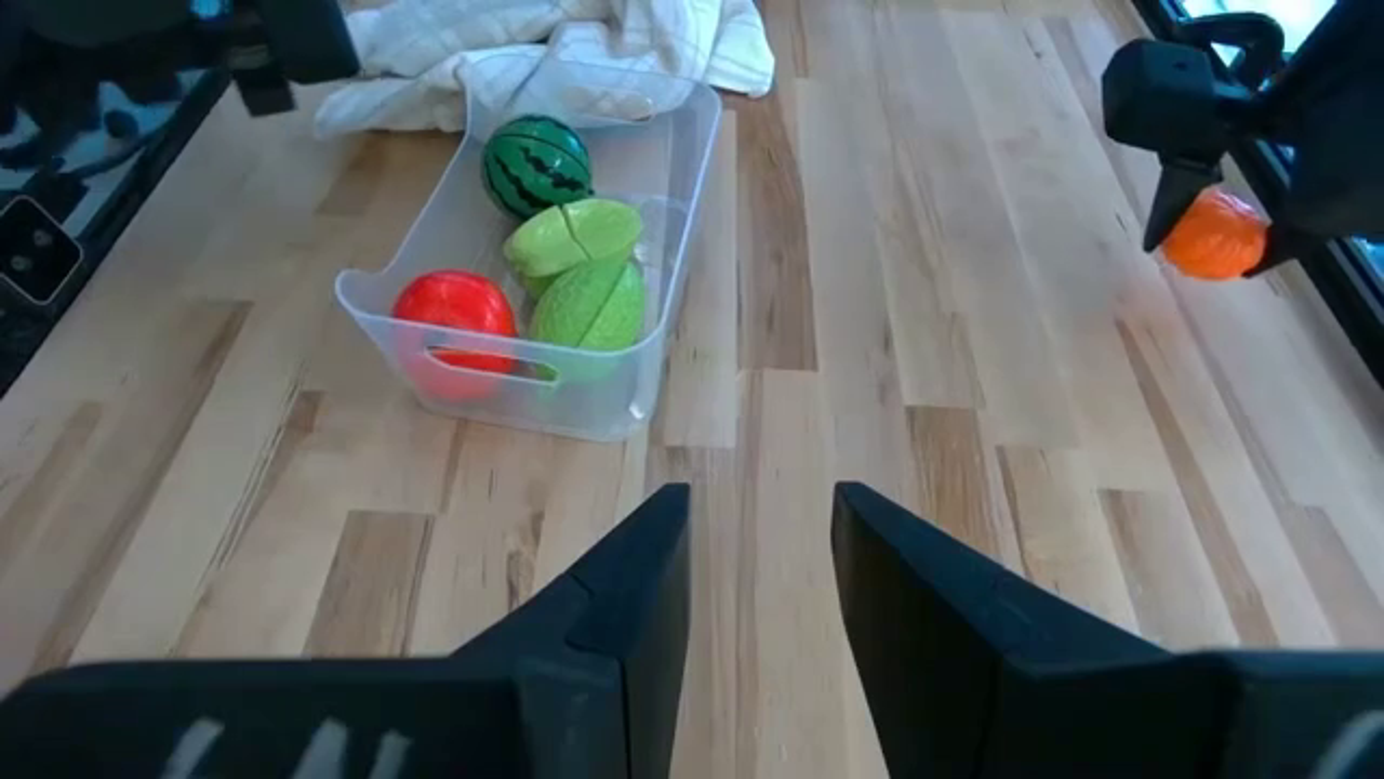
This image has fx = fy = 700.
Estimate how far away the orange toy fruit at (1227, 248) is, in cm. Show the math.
True size ≈ 4.4 cm
Endpoints: (1184, 214), (1252, 267)
Size in pixels = √((1252 − 1184)² + (267 − 214)²) = 86 px
Depth = focal length × true size / size in pixels = 700 × 4.4 / 86 = 35.8 cm
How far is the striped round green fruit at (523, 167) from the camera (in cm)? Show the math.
True size ≈ 5.8 cm
Endpoints: (485, 181), (583, 146)
Size in pixels = √((583 − 485)² + (181 − 146)²) = 104 px
Depth = focal length × true size / size in pixels = 700 × 5.8 / 104 = 39.0 cm
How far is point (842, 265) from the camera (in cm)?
42.0
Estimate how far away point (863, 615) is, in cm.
8.9
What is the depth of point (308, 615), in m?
0.287
